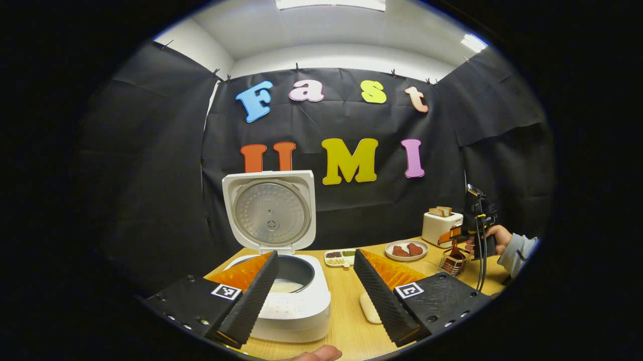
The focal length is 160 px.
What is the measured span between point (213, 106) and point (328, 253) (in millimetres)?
1300

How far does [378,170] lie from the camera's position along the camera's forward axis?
966mm

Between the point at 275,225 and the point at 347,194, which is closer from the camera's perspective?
the point at 275,225

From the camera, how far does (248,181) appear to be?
359mm

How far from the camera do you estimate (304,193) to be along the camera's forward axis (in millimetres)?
382

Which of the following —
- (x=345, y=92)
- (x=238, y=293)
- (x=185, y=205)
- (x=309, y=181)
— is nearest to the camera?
(x=238, y=293)

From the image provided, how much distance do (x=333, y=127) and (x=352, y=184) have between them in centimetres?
41.3

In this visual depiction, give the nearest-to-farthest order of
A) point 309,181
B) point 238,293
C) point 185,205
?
point 238,293 < point 309,181 < point 185,205

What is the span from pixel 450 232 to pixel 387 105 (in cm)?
100.3

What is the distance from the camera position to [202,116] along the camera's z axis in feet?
2.476

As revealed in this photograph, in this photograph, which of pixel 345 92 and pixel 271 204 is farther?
pixel 345 92

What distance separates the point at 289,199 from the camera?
0.379 meters

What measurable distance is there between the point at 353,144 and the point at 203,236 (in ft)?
3.701

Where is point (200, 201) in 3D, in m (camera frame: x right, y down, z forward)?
(-0.716, 0.121, 0.761)

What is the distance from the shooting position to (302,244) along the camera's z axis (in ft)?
1.311

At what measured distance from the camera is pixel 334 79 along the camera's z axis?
929mm

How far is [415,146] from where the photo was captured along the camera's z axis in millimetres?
967

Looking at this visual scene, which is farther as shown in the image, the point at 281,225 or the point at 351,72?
the point at 351,72

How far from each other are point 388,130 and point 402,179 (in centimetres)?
38.4

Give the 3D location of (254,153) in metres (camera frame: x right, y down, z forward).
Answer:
(-0.383, -0.199, 0.872)

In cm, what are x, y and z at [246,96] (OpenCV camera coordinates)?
(-51.0, -69.1, 87.3)

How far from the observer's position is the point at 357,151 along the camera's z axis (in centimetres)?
94.1

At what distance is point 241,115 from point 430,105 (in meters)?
1.465
